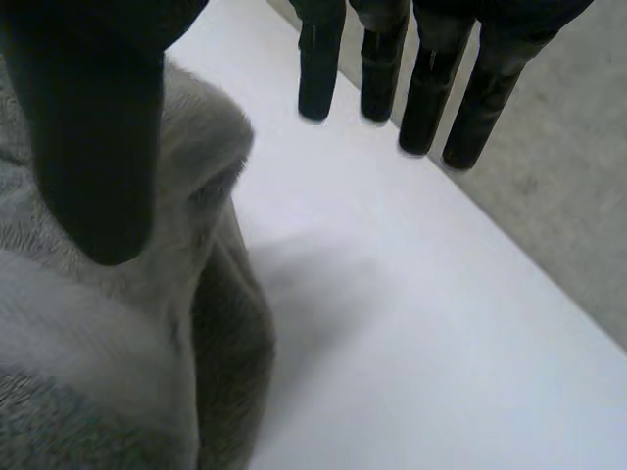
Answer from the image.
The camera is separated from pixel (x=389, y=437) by 13 inches.
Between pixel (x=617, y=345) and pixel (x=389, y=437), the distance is 16 inches.
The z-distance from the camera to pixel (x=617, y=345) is 21 inches.
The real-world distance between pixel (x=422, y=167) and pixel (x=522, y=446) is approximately 15 inches.
